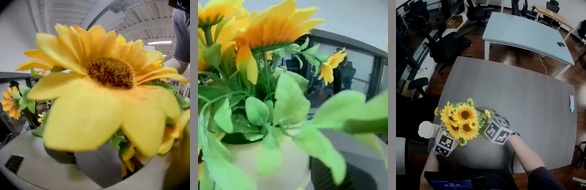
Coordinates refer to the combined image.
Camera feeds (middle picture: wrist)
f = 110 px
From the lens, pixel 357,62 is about 184.1 cm away.
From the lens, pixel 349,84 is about 193.4 cm away.
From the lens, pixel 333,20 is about 115.9 cm away.
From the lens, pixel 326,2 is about 107.1 cm away.
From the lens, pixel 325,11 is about 109.9 cm away.
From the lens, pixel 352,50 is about 171.3 cm away.
